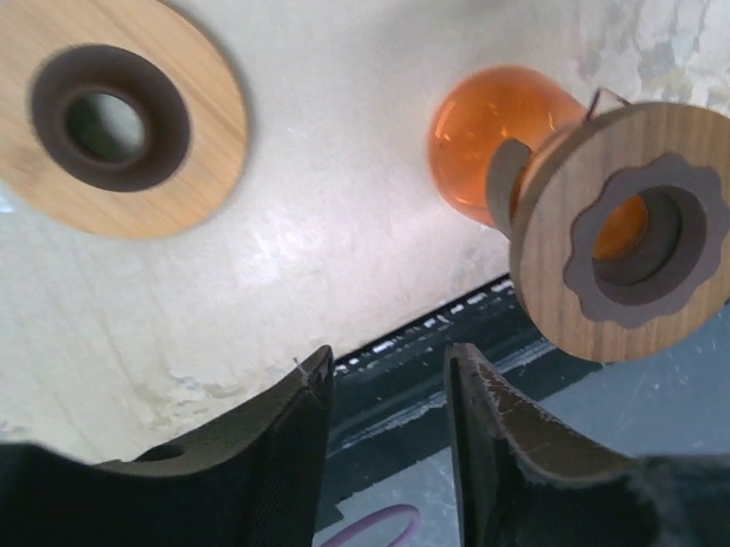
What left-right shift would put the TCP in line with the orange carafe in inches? 2.1 in right
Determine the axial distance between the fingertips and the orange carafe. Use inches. 6.9 in
